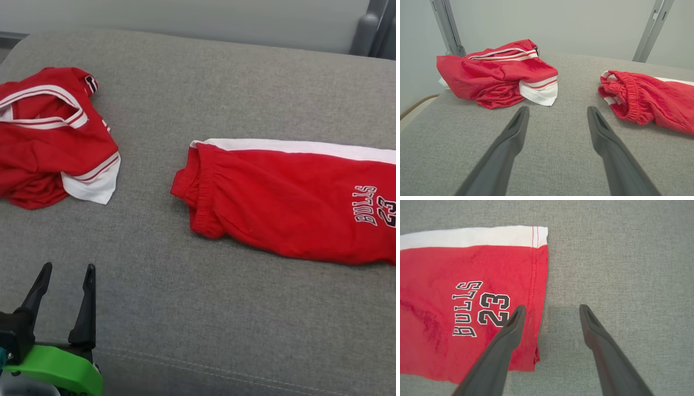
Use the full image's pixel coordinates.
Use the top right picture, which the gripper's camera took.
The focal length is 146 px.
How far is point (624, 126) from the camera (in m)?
0.244
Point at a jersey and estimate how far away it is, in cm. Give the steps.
Location: (496, 75)
Edges: (441, 77), (558, 71)
Span in the image = sqrt((558 - 441)^2 + (77 - 71)^2) = 117 px
True span ≈ 20.3 cm
Distance from the camera = focal length * true span / span in the image = 146 * 20.3 / 117 = 25.3 cm
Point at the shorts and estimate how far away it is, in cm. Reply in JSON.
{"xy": [661, 105], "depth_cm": 23.0}
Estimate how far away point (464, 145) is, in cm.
20.9
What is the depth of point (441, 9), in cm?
64.4
